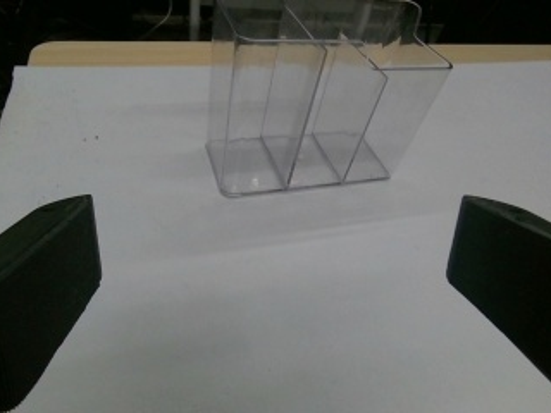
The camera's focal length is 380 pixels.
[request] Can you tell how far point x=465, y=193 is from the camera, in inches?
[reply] 10.8in.
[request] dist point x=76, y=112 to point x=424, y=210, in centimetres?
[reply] 25.7cm.
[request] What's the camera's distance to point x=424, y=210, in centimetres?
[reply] 25.5cm.
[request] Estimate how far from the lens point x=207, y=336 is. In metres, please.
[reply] 0.172m.
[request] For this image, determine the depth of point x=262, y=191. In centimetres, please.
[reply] 24.3cm.
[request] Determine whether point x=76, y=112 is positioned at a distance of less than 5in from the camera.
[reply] No.
